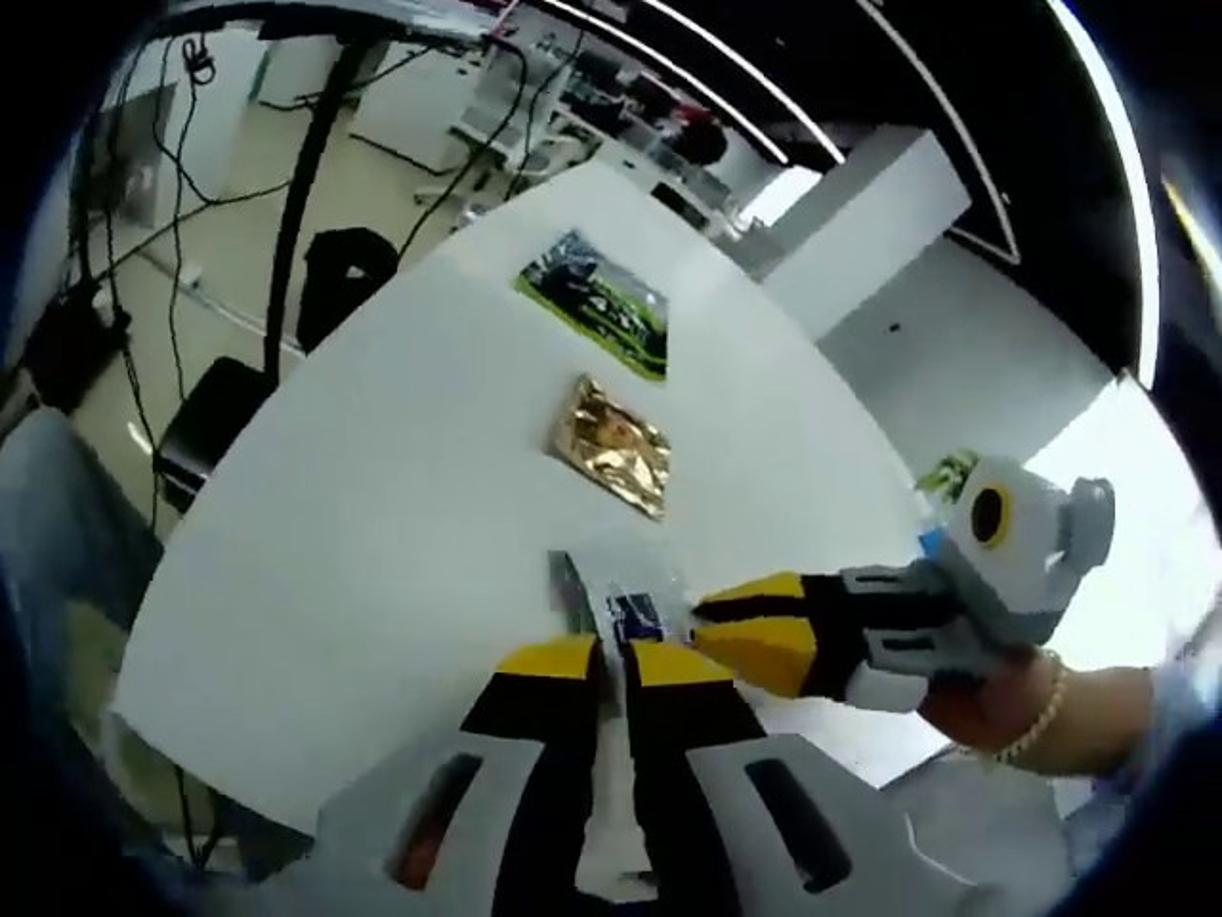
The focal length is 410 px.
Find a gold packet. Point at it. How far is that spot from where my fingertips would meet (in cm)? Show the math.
Where the fingertips would meet: pixel (610, 615), depth ≈ 12.4 cm
Gold packet: pixel (604, 440), depth ≈ 19.5 cm
Forward = object depth - fingertip depth = 19.5 - 12.4 = 7.1 cm
Right of the fingertips ≈ -0.4 cm
Down from the fingertips ≈ -5.9 cm
Total distance = √(forward² + right² + down²) = √(7.1² + (-0.4)² + (-5.9)²) = 9.2 cm
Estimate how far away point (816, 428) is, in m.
0.512
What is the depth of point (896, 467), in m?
1.140
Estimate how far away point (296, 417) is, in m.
0.103
